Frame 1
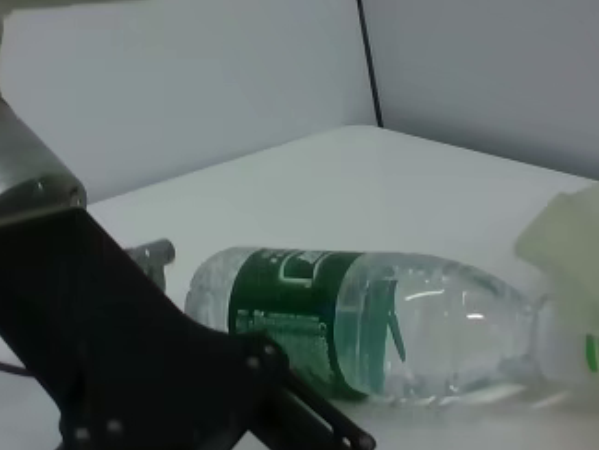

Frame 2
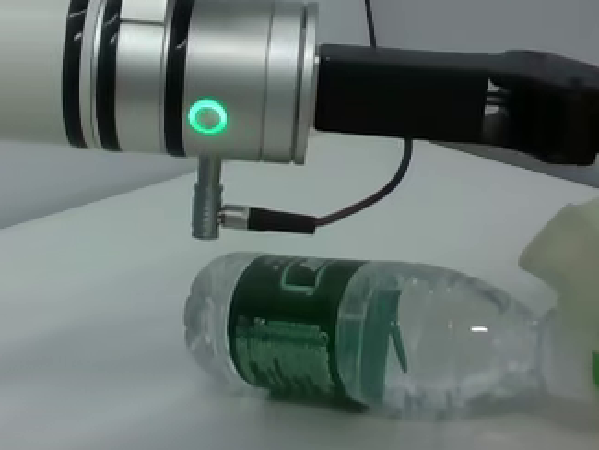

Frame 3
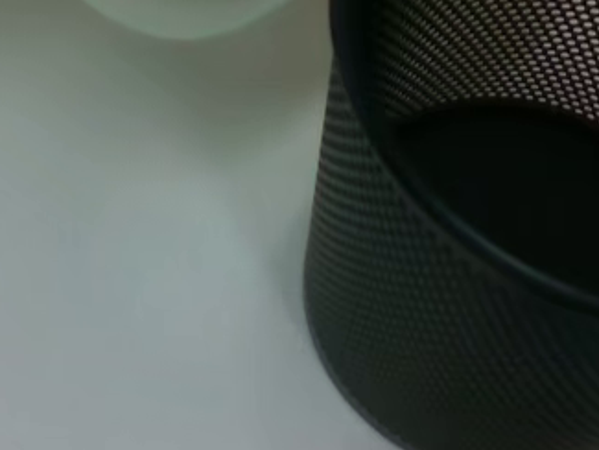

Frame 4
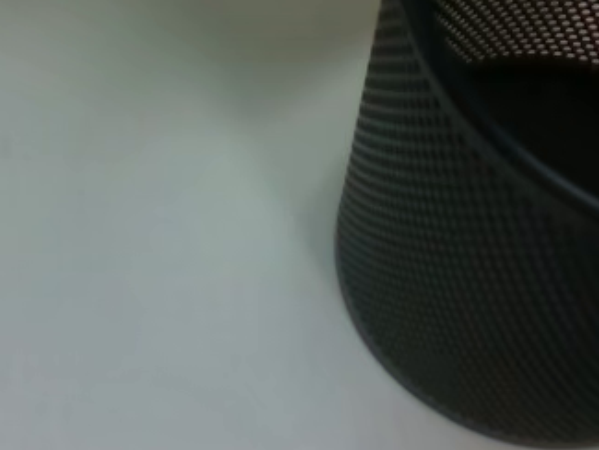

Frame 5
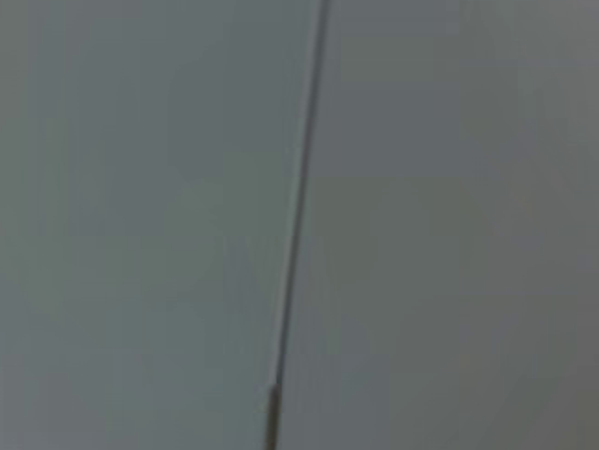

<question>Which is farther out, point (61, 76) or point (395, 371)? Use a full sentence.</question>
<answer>Of the two, point (61, 76) and point (395, 371), the farther is point (61, 76).</answer>
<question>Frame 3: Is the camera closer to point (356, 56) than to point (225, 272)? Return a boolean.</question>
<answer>True</answer>
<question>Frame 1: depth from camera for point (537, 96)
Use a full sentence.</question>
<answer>From where the picture was taken, point (537, 96) is about 29.1 in away.</answer>
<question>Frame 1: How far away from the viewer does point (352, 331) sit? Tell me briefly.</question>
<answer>Point (352, 331) sits 17.8 in from the camera.</answer>
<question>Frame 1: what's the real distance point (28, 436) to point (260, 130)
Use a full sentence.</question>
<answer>Measured point to point, point (28, 436) and point (260, 130) are 17.4 in apart.</answer>
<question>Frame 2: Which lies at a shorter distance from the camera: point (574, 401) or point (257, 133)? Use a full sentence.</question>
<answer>Of point (574, 401) and point (257, 133), the lower depth value goes to point (257, 133).</answer>
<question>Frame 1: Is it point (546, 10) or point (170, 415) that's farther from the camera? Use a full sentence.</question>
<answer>Of point (546, 10) and point (170, 415), the one sitting further away is point (546, 10).</answer>
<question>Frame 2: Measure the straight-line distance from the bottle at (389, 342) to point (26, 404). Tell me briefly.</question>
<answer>The bottle at (389, 342) and point (26, 404) are 7.7 in apart.</answer>
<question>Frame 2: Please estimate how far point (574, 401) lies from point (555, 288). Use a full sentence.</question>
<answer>Measured point to point, point (574, 401) and point (555, 288) are 2.2 in apart.</answer>
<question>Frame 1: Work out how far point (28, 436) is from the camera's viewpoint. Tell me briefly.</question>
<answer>From the lens, point (28, 436) is about 20.0 in away.</answer>
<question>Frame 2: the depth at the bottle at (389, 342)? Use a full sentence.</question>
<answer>From the lens, the bottle at (389, 342) is about 17.4 in away.</answer>
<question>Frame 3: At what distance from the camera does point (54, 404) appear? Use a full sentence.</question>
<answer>The estimated depth of point (54, 404) from the camera is 8.6 in.</answer>
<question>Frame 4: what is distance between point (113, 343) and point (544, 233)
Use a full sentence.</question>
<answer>The vector from point (113, 343) to point (544, 233) has a length of 4.4 in.</answer>
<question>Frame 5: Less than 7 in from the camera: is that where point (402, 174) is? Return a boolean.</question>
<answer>False</answer>
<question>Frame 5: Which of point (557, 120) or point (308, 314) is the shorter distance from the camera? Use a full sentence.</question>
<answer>For point (557, 120) versus point (308, 314), closer to the camera is point (557, 120).</answer>
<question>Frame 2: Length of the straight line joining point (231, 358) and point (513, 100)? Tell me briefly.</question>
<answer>Going straight from point (231, 358) to point (513, 100) covers 7.2 in.</answer>
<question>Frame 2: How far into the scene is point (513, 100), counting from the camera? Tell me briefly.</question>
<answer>Point (513, 100) appears at a camera distance of 14.4 in.</answer>
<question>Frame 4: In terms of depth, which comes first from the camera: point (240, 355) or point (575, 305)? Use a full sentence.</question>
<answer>Weighing point (240, 355) against point (575, 305) for camera distance, the nearer is point (575, 305).</answer>
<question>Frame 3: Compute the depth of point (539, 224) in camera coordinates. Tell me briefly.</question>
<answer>Point (539, 224) is at a depth of 9.1 in.</answer>
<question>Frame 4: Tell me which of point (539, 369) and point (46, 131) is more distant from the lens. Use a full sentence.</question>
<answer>Between point (46, 131) and point (539, 369), the one that lies farther from the camera is point (46, 131).</answer>
